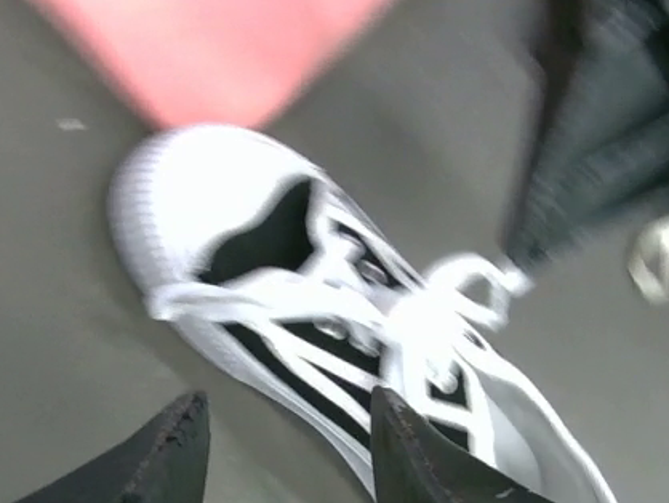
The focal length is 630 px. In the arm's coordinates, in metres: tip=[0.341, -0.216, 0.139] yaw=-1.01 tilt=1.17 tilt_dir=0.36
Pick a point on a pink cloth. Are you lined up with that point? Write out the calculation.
Pink cloth: pixel (208, 28)
Spot straight below the gripper: (165, 438)
Offset right in the picture ≈ 0.005 m
Offset up in the picture ≈ 0.180 m
Picture right, in the arm's axes = (cos(yaw), sin(yaw)) = (cos(-1.01), sin(-1.01)) = (0.532, -0.847)
Picture up, in the arm's axes = (-sin(yaw), cos(yaw)) = (0.847, 0.532)
Move = offset right × picture right + offset up × picture up = 0.005 × (0.532, -0.847) + 0.180 × (0.847, 0.532) = (0.155, 0.092) m
Target = tip + move = (0.341, -0.216) + (0.155, 0.092) = (0.496, -0.124) m
Distance to move = √(0.155² + 0.092²) = 0.180 m
Lined up (within 0.02 m)? 0.180 ≥ 0.02, so no
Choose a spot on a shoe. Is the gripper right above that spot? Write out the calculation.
Shoe: pixel (245, 250)
Spot straight below the gripper: (165, 438)
Offset right in the picture ≈ 0.018 m
Offset up in the picture ≈ 0.069 m
Picture right, in the arm's axes = (cos(yaw), sin(yaw)) = (cos(-1.01), sin(-1.01)) = (0.532, -0.847)
Picture up, in the arm's axes = (-sin(yaw), cos(yaw)) = (0.847, 0.532)
Move = offset right × picture right + offset up × picture up = 0.018 × (0.532, -0.847) + 0.069 × (0.847, 0.532) = (0.068, 0.021) m
Target = tip + move = (0.341, -0.216) + (0.068, 0.021) = (0.409, -0.195) m
Distance to move = √(0.068² + 0.021²) = 0.071 m
Lined up (within 0.02 m)? 0.071 ≥ 0.02, so no
